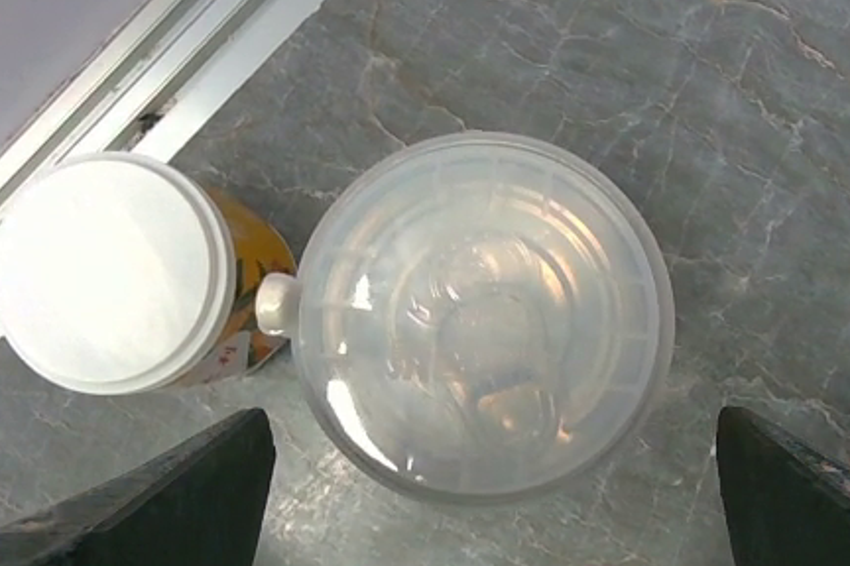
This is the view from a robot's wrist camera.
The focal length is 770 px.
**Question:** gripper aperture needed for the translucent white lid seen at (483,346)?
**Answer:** 64 millimeters

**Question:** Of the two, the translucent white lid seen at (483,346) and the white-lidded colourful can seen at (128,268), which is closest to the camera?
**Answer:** the translucent white lid

